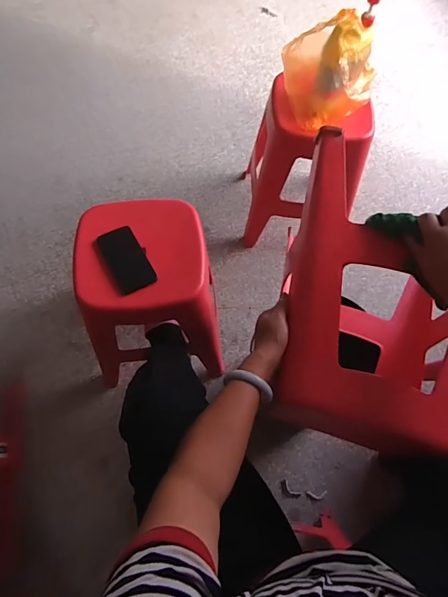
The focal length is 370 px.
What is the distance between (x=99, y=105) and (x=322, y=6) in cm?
131.6

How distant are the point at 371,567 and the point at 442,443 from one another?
0.198m

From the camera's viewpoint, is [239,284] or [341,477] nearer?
[341,477]

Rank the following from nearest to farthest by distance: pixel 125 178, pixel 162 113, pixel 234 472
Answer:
pixel 234 472 → pixel 125 178 → pixel 162 113

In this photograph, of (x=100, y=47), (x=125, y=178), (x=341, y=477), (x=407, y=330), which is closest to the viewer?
(x=407, y=330)

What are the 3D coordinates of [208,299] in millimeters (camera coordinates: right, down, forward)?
(-37, 2, 877)

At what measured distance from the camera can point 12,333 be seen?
1.211m

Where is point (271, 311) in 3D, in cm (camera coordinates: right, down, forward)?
(7.8, 2.2, 61.5)

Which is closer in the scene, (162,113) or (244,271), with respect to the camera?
(244,271)

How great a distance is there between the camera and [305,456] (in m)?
1.091

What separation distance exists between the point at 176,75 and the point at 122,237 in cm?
128.8

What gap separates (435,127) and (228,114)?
93.2 centimetres

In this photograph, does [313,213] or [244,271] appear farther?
[244,271]

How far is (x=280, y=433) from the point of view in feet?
3.662

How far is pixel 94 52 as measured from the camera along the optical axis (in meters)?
1.835

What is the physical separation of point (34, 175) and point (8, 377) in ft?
2.651

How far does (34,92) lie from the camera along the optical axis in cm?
178.4

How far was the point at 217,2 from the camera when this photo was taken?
2.024m

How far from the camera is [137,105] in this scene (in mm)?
1677

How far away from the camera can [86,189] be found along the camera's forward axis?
145.3 centimetres

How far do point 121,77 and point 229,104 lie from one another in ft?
1.770

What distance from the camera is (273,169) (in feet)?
3.612

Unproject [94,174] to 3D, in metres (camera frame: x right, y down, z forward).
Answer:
(-0.516, -0.494, 1.491)
